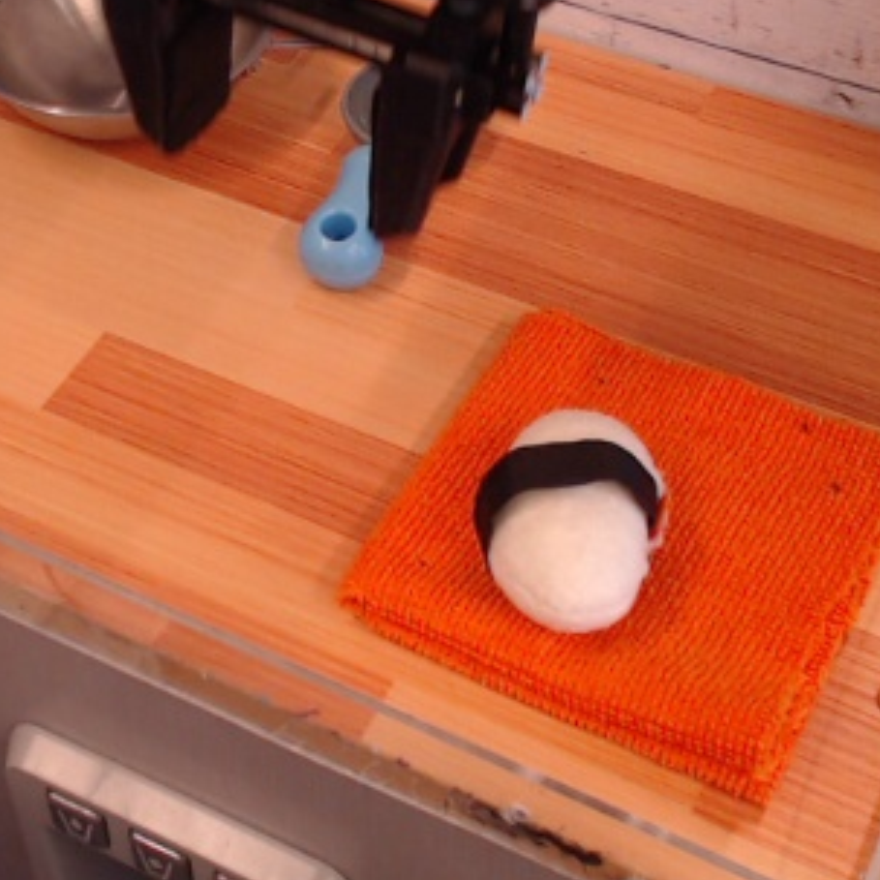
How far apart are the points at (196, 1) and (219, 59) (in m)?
0.029
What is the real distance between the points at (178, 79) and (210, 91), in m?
0.017
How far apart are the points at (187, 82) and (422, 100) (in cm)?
6.6
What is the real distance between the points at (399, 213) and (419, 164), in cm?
1.6
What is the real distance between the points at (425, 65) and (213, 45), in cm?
7.0
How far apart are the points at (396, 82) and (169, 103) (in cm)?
6.1
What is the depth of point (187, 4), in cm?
36.3
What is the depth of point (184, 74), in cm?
37.4
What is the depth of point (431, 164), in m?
0.343
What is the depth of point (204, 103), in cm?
38.9
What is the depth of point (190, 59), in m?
0.374
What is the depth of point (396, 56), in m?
0.334
